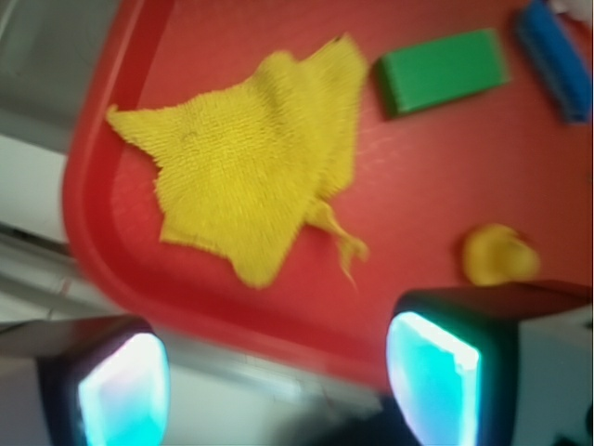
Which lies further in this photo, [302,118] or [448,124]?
[448,124]

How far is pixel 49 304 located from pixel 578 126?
0.988 feet

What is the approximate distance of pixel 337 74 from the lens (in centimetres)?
12.9

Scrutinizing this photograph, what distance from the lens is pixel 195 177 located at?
0.127 meters

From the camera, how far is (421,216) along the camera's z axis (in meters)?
0.153

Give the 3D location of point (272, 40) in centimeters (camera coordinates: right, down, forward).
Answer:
(-0.5, -8.7, 13.9)

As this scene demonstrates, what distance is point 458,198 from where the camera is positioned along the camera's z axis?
0.154 metres

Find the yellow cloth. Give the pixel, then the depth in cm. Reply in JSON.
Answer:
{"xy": [247, 172], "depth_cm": 12.3}

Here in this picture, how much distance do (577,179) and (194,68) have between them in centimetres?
21.9

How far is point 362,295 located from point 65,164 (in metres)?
0.151

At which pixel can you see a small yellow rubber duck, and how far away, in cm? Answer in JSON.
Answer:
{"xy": [499, 254], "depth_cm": 13.9}

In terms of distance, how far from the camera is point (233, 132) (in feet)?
0.410

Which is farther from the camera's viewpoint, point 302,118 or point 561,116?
point 561,116

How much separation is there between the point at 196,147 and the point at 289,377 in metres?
0.120

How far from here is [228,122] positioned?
126mm

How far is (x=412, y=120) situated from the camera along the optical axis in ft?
0.487

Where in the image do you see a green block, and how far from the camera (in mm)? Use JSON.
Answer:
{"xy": [444, 72], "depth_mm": 134}

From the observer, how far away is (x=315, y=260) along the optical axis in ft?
0.493

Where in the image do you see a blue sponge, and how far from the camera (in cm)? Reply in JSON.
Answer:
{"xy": [557, 57], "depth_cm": 14.1}

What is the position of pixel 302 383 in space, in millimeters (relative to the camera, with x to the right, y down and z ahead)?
(10, 80, 156)
